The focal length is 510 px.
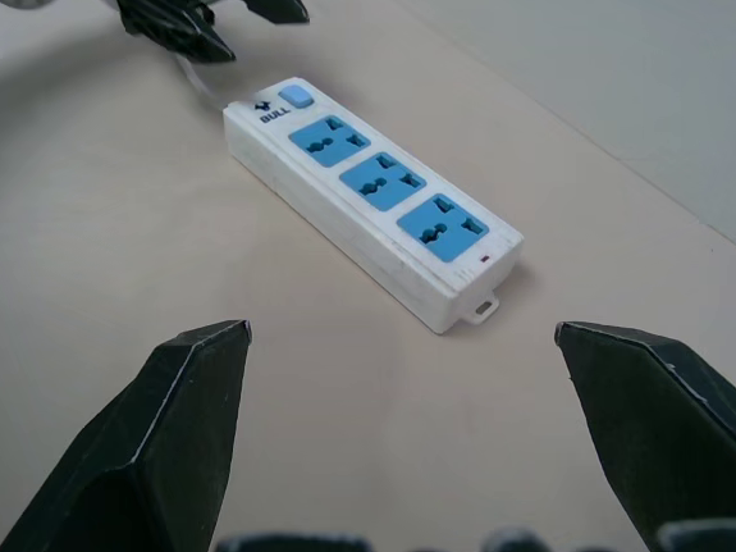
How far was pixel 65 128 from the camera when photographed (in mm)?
312

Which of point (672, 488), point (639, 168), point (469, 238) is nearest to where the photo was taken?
point (672, 488)

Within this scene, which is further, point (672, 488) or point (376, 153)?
point (376, 153)

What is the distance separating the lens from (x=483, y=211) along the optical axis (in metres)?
0.257

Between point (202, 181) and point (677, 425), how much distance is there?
0.278 m

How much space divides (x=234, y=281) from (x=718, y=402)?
0.724ft

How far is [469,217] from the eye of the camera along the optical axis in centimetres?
25.4

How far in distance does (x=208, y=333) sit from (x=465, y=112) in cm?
32.6

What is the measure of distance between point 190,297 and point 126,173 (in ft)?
0.333

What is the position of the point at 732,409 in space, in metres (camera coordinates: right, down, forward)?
(0.046, 0.017, 0.063)

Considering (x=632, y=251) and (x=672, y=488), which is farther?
(x=632, y=251)

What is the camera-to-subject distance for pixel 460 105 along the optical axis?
37.4 cm

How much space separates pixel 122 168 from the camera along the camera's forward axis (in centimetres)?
29.6

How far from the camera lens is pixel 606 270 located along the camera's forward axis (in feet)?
0.939

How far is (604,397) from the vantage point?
8.6 cm

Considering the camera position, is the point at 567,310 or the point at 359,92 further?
the point at 359,92

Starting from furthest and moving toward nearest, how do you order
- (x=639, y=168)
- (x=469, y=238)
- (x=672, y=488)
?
(x=639, y=168), (x=469, y=238), (x=672, y=488)

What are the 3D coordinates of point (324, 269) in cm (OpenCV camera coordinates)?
(-2.3, -0.3, 26.5)

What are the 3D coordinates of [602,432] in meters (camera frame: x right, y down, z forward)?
(0.040, 0.027, 0.086)

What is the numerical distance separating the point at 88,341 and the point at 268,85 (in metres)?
0.221

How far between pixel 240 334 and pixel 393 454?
0.130m

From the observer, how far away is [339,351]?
23.5 centimetres

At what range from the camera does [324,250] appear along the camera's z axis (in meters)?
0.274
